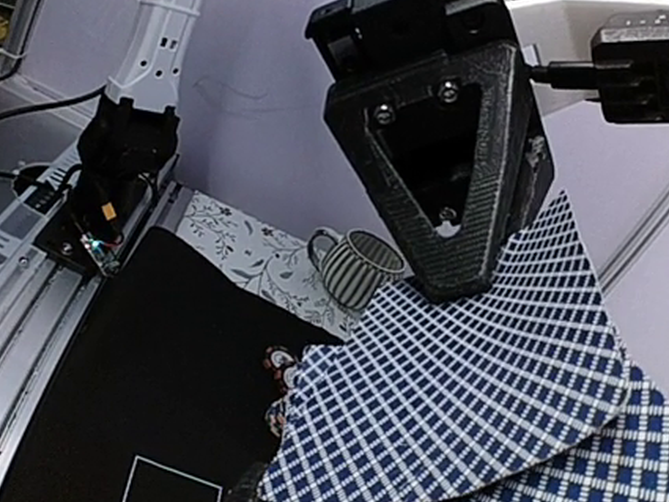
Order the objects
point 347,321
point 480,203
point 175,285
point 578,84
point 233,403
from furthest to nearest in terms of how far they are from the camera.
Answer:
1. point 347,321
2. point 175,285
3. point 233,403
4. point 578,84
5. point 480,203

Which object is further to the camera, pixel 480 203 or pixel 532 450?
pixel 480 203

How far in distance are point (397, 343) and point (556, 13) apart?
130 mm

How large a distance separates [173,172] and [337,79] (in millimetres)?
633

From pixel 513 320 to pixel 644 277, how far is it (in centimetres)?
85.7

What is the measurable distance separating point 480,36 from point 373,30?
34mm

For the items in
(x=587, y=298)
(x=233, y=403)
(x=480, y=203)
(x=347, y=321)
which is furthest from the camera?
(x=347, y=321)

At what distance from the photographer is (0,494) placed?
0.942ft

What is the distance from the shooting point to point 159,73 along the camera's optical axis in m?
0.46

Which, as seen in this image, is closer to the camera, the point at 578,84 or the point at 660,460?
the point at 660,460

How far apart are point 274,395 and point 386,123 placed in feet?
1.28

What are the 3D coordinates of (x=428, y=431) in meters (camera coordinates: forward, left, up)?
(0.092, -0.016, -0.033)

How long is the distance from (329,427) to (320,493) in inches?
0.66

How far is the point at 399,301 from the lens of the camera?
0.442 feet

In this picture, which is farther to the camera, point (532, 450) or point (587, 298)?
point (587, 298)

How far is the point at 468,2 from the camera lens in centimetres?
14.5

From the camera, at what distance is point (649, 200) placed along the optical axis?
814mm

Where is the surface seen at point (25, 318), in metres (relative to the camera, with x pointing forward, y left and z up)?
(0.410, 0.266, -0.061)

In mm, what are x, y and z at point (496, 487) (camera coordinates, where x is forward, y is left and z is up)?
(76, -24, -37)

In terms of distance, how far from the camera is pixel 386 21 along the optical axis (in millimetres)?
156

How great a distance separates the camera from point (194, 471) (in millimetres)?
389

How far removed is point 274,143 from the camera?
0.75m

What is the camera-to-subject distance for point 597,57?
149mm
